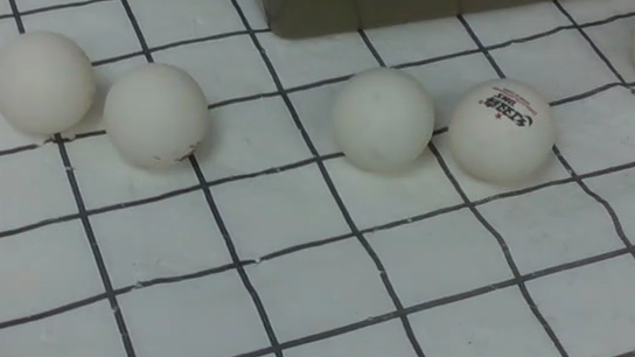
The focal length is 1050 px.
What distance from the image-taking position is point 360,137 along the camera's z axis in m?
0.41

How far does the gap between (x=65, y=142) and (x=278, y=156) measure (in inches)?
3.39

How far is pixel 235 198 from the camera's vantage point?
411 millimetres

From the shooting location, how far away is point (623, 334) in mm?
391

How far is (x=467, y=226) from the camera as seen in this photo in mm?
416

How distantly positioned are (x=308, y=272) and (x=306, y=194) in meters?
0.04

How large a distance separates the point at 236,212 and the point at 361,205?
1.95 inches

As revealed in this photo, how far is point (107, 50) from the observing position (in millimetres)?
457

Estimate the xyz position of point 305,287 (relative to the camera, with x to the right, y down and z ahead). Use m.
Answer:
(-0.005, 0.040, 0.387)

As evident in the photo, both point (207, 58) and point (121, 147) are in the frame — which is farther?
point (207, 58)

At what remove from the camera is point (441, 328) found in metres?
0.38

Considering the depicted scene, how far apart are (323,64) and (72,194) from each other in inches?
5.07

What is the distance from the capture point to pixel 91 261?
383mm

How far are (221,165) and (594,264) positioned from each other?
15.0 centimetres

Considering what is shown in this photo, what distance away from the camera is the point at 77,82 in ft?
1.34

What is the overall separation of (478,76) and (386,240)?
0.11 m

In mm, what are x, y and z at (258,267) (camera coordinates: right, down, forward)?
(-22, 33, 390)

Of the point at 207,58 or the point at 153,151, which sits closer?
the point at 153,151

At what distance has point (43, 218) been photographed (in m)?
0.39

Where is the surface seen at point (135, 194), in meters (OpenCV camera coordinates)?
(-0.071, 0.006, 0.407)
